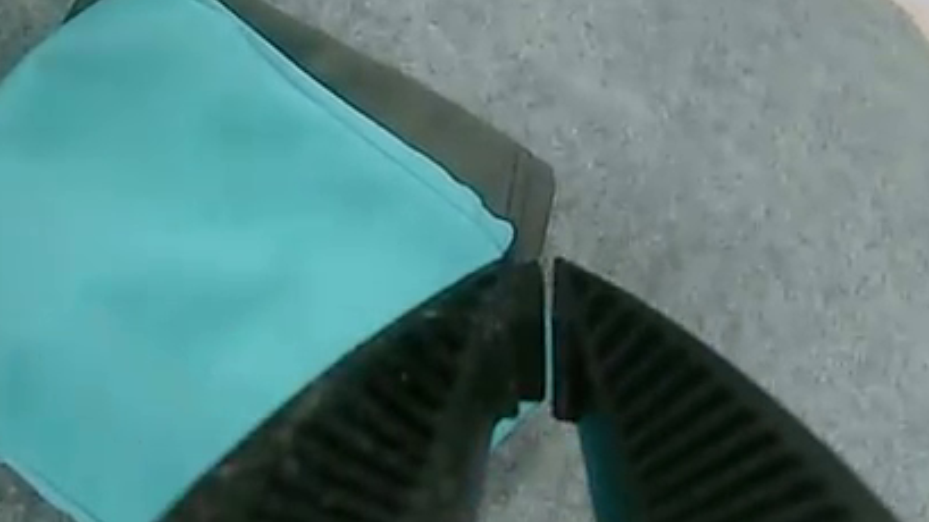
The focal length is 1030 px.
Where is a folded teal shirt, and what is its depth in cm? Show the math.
Location: (166, 232)
Edges: (19, 475), (317, 83)
Size in the image = sqrt((317 - 19)**2 + (475 - 83)**2) = 492 px
Actual size ~ 13.4 cm
Depth = focal length * actual size / size in the image = 1030 * 13.4 / 492 = 28.1 cm
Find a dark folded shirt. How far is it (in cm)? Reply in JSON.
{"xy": [428, 116], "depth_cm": 36.2}
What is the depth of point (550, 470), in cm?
39.2
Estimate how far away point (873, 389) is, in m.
0.50
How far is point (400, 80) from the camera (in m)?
0.36
